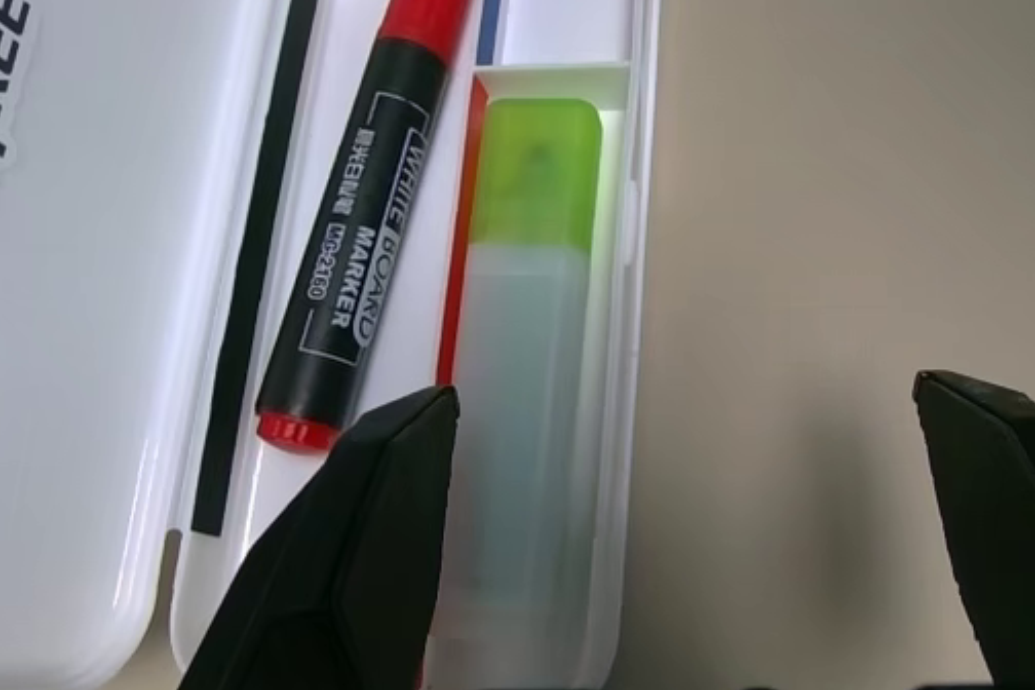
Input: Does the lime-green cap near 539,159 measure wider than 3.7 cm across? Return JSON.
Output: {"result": false}
